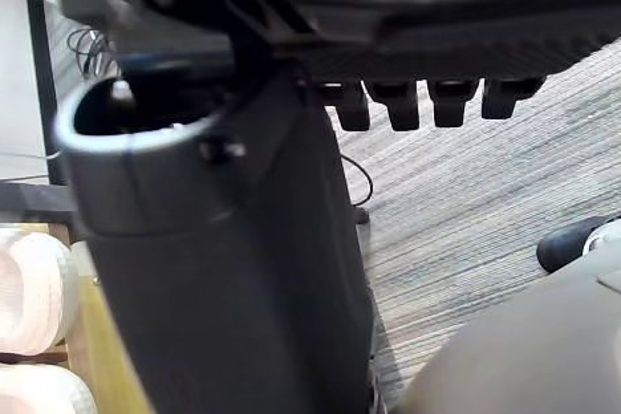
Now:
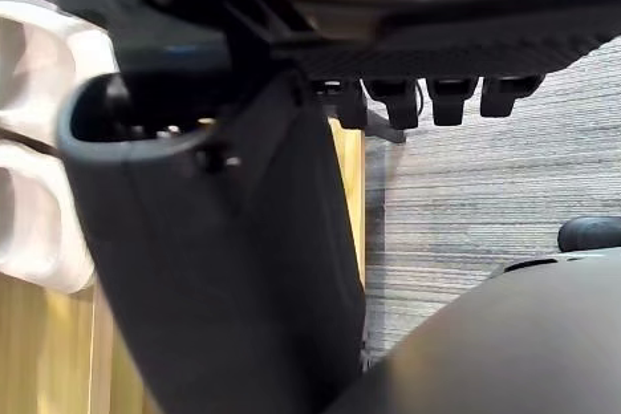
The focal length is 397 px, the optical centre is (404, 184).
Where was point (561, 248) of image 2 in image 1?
[546, 268]
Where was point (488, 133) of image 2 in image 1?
[440, 185]
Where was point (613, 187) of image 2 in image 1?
[566, 195]
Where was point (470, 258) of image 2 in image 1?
[467, 307]
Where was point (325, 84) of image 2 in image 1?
on the gripper
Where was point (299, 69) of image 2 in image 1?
on the gripper
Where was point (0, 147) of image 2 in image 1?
out of view
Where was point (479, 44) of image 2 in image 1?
on the gripper
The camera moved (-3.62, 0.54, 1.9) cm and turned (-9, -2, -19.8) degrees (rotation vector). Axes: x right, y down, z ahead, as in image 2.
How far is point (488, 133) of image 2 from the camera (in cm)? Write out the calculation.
Same point in image 1: (440, 185)
Lens distortion: small
Corrected for the turn = (440, 185) rotated by (9, 2, 19.8) degrees = (462, 138)
Disparity in x = 462 - 488 = -26 px
Pixels from centre = 462 - 404 = 58 px
Depth = (focal length * move right - pixels from centre * move ahead) / disparity = (397 * (-3.62) - 58 * 1.9) / (-26) = (-1437.14 - 110.2) / (-26) = -1547.34 / (-26) = 59.5 cm
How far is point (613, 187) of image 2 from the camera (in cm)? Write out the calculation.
Same point in image 1: (566, 195)
Lens distortion: small
Corrected for the turn = (566, 195) rotated by (9, 2, 19.8) degrees = (579, 191)
Disparity in x = 579 - 613 = -34 px
Pixels from centre = 579 - 404 = 175 px
Depth = (focal length * move right - pixels from centre * move ahead) / disparity = (397 * (-3.62) - 175 * 1.9) / (-34) = (-1437.14 - 332.5) / (-34) = -1769.64 / (-34) = 52.0 cm
